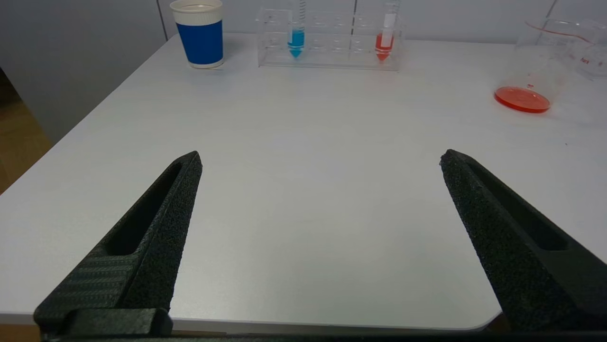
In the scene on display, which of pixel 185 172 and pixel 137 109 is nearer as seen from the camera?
pixel 185 172

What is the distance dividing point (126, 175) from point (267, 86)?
24.1cm

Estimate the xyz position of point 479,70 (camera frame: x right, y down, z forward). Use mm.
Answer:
(317, -173, 536)

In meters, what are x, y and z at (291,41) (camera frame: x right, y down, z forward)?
(-0.015, -0.217, 0.521)

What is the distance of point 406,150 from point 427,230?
11.4 cm

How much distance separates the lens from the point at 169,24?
662 mm

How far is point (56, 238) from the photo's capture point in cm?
25.6

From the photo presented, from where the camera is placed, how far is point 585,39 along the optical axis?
0.385 metres

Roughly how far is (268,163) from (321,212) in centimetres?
8.6

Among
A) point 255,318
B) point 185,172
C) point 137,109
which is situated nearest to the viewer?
point 185,172

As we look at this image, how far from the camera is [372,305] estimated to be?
21.8cm

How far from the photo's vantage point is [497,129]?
39.2 cm

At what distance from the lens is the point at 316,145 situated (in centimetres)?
35.8

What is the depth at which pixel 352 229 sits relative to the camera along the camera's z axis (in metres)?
0.267

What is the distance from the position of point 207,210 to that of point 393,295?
0.173m

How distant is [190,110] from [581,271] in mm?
413

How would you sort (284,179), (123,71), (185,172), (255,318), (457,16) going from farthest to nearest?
(123,71)
(457,16)
(284,179)
(255,318)
(185,172)

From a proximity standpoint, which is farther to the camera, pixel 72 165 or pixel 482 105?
pixel 482 105

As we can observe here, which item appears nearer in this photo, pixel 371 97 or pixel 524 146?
pixel 524 146

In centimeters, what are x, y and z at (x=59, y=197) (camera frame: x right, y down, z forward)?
(-23.0, 2.8, 28.9)

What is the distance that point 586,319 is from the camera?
6.2 cm

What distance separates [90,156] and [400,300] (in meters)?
0.341

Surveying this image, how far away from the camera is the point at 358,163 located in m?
0.336
